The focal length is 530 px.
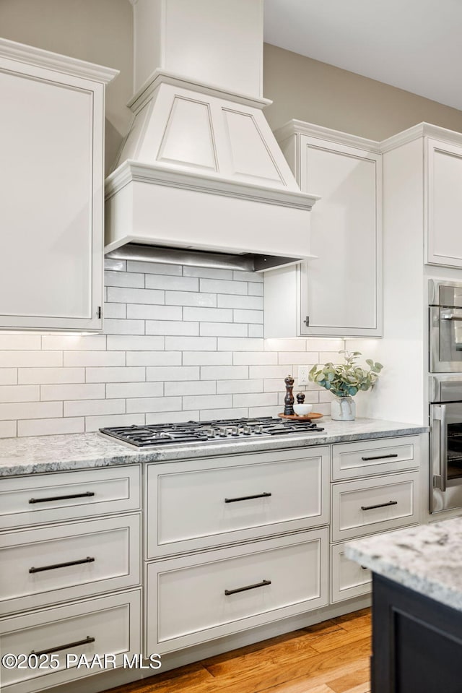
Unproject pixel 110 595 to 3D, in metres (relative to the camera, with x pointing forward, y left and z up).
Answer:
(2.06, 0.47, -0.96)

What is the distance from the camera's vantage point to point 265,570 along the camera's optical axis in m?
2.45

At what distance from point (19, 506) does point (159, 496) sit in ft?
1.76

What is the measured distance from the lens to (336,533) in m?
2.68

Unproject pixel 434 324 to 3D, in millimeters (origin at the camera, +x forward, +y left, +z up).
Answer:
(3092, -1177, 125)

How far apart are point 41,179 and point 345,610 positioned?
255cm

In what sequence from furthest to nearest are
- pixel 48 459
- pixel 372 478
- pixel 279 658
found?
1. pixel 372 478
2. pixel 279 658
3. pixel 48 459

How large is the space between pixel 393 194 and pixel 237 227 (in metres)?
1.27

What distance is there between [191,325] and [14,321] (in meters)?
1.04

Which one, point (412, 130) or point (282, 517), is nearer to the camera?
point (282, 517)

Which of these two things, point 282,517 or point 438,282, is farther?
point 438,282

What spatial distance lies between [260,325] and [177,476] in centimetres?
129

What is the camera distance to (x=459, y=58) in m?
3.47

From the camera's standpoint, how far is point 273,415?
10.7ft

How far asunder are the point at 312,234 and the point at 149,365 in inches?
46.9

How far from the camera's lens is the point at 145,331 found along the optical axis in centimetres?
285

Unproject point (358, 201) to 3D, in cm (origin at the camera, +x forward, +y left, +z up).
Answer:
(326, -78, 88)

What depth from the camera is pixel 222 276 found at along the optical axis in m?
3.10

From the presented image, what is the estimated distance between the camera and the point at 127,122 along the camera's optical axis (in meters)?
2.82

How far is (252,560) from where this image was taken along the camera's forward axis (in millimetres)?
2406

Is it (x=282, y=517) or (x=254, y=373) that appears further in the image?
(x=254, y=373)

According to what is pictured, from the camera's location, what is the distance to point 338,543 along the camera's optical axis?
8.79 feet

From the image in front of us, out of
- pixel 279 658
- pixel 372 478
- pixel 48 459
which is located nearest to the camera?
pixel 48 459
